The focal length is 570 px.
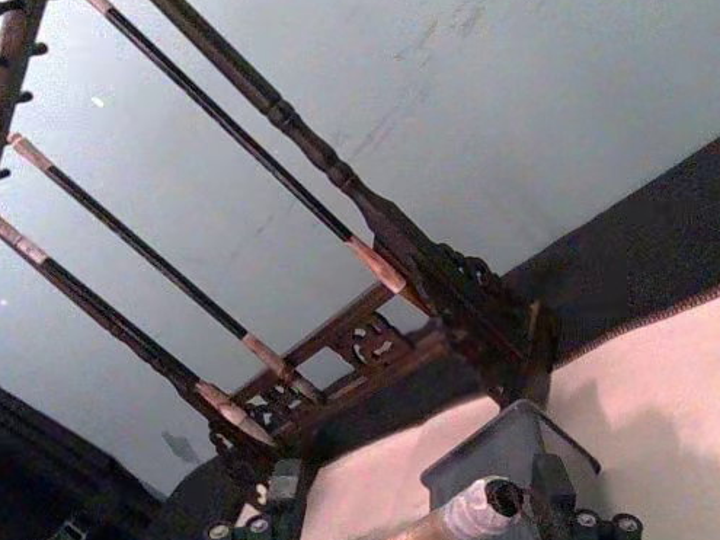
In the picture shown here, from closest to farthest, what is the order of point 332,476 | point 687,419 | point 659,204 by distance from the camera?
1. point 687,419
2. point 659,204
3. point 332,476

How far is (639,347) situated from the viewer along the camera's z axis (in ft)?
0.892

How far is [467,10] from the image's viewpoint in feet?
1.252

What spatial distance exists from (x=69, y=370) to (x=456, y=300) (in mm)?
786

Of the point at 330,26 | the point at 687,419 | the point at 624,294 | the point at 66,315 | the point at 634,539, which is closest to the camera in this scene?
the point at 634,539

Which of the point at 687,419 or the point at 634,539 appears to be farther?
the point at 687,419

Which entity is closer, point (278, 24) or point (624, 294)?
point (624, 294)

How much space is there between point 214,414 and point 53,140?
342 mm

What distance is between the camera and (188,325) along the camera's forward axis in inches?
28.10

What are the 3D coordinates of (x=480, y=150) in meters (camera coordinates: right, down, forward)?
(0.092, -0.091, 0.436)

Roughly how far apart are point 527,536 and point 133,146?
1.693 ft

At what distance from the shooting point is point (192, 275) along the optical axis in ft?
2.133

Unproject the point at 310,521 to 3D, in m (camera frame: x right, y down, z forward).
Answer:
(-0.038, 0.196, 0.439)

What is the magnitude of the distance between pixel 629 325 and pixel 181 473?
0.880 metres

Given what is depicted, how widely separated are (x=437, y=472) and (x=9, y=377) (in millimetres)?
963

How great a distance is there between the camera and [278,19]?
1.429ft

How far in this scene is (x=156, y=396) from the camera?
2.788 feet

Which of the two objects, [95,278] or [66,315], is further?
[66,315]

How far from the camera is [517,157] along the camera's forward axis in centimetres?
42.8

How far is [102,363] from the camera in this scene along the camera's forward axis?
0.843 m

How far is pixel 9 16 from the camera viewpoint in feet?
1.019

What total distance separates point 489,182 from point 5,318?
2.497ft

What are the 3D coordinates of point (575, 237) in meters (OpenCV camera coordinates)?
(0.162, -0.024, 0.423)
